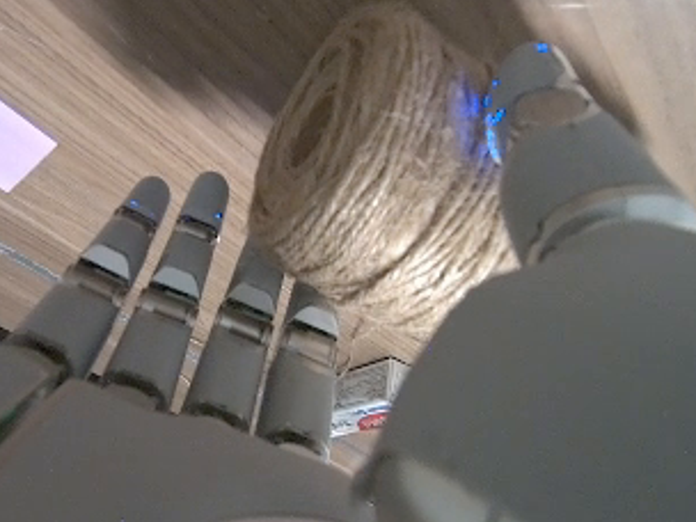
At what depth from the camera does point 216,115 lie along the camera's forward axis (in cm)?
19.8

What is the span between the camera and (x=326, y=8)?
156 millimetres

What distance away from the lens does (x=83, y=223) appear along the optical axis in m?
0.292

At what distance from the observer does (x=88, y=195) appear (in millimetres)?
265

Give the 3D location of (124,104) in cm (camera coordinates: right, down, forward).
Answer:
(-9.3, -6.1, 20.2)

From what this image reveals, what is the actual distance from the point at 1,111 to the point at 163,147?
81 mm

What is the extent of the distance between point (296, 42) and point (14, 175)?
193mm

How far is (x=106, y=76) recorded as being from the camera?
0.190 m

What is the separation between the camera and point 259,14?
6.32 inches

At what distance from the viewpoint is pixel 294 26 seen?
0.532ft

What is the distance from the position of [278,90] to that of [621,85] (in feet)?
0.333

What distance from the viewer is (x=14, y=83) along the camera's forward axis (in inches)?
7.96

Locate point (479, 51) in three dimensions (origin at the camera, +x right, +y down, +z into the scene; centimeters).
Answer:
(3.5, -5.5, 16.1)

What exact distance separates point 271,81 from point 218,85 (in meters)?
0.021

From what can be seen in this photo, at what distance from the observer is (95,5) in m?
0.166

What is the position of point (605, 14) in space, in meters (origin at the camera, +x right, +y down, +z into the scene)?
(0.062, -0.056, 0.148)
